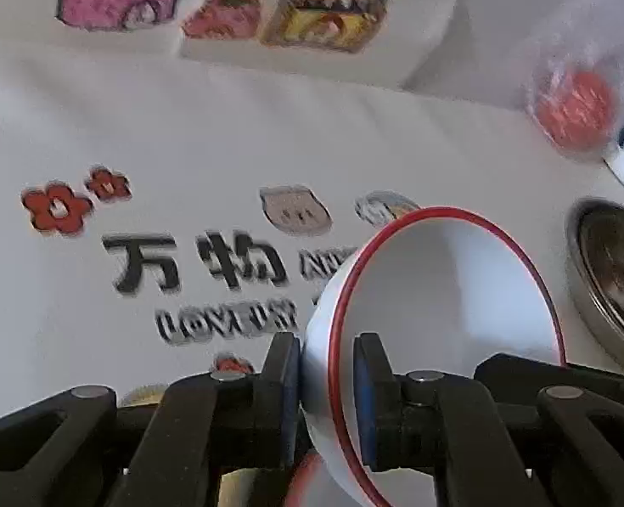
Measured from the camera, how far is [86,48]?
1.138 feet

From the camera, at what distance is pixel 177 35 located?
373 mm

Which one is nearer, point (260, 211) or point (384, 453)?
point (384, 453)

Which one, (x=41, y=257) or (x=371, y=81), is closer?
(x=41, y=257)

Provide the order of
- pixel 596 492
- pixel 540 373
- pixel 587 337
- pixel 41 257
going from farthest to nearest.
pixel 587 337 → pixel 41 257 → pixel 540 373 → pixel 596 492

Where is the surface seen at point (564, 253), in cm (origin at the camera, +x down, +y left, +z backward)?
(0.2, -17.9, -42.7)

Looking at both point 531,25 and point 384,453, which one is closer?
point 384,453

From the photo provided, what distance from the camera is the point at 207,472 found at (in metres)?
0.084

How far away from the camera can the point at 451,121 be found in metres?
0.484

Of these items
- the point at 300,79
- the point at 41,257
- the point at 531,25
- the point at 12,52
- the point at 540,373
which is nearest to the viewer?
the point at 540,373

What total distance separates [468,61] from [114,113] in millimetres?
306

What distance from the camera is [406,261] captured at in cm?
17.9

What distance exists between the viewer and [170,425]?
0.090 m

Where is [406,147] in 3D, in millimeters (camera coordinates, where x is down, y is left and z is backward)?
(-72, -65, -428)

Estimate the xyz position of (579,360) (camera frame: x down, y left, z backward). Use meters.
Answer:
(0.067, -0.159, -0.354)

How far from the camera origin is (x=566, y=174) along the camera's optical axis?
0.518m

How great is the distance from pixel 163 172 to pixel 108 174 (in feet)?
0.099

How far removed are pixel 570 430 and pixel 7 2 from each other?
0.346 metres

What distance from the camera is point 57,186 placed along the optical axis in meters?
0.274

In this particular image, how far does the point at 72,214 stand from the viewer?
26.8cm

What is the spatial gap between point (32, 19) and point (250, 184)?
0.160 meters

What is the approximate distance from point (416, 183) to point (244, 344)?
0.616ft

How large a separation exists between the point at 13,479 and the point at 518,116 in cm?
55.4
